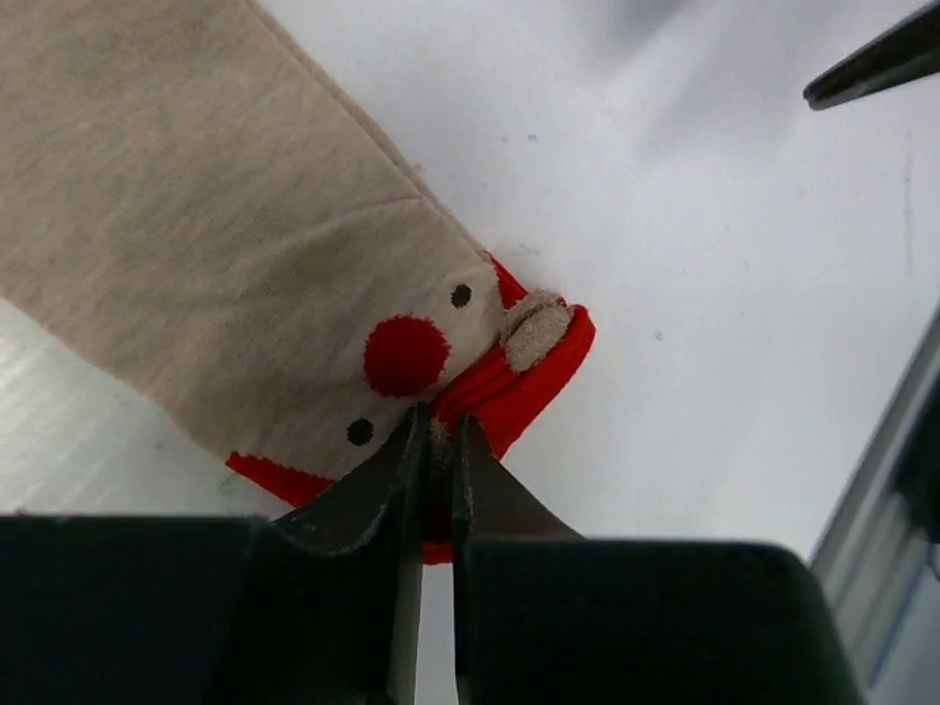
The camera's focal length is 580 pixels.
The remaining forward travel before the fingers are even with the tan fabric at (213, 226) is 0.7 in.
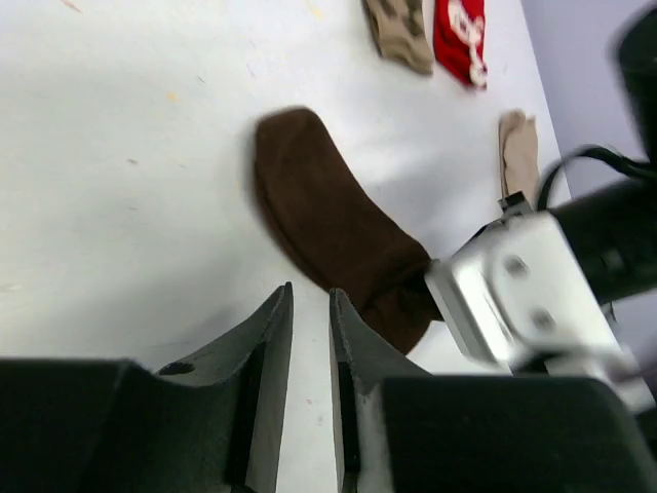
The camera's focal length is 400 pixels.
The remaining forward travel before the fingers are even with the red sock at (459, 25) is 14.2 in.
